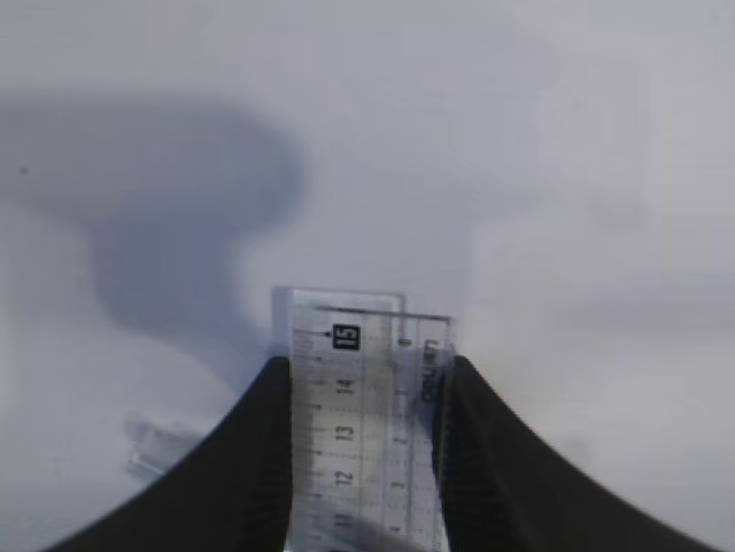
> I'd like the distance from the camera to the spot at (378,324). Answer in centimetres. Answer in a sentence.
The range from the camera to the spot at (378,324) is 10.0 centimetres.
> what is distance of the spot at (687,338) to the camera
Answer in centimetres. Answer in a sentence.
Relative to the camera, the spot at (687,338) sits at a depth of 11.6 centimetres.
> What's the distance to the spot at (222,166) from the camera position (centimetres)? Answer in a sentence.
From the viewpoint of this photo, the spot at (222,166) is 11.4 centimetres away.
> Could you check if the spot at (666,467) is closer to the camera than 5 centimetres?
no
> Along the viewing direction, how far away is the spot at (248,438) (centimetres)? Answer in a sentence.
The spot at (248,438) appears at a camera distance of 8.4 centimetres.
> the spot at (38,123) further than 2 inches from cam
yes
